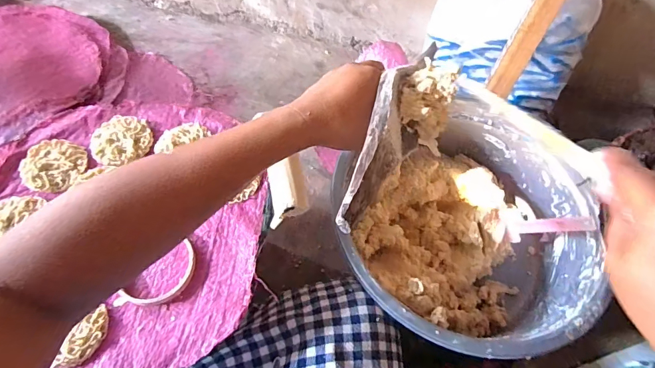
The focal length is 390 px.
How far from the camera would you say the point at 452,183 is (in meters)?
0.693

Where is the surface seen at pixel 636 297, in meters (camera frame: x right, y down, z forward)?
(0.156, 0.057, 0.192)

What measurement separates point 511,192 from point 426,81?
0.535 meters

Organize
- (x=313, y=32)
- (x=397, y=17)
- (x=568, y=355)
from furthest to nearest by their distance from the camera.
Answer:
1. (x=313, y=32)
2. (x=397, y=17)
3. (x=568, y=355)

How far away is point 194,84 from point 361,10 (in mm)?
424

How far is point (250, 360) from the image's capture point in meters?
0.493

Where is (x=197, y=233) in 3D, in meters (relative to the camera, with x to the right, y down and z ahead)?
(-0.158, 0.060, 0.495)

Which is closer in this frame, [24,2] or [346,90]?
[346,90]

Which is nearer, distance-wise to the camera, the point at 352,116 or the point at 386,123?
the point at 386,123

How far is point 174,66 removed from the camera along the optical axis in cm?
93.8

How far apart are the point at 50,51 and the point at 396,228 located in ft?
2.797

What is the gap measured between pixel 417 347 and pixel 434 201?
0.242m

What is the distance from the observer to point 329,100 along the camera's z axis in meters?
0.301

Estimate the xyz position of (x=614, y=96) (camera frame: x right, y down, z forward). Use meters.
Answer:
(0.640, -0.195, 0.834)

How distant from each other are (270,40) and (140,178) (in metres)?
0.772

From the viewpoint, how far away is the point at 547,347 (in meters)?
0.466

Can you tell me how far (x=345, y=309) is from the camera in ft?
1.606

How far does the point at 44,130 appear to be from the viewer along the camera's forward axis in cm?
57.0

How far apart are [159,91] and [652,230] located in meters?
0.929

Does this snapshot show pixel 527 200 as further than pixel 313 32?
No

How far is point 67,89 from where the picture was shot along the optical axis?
830mm

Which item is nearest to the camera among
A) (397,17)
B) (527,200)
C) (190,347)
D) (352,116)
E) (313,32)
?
(352,116)

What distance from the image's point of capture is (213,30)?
1.073m
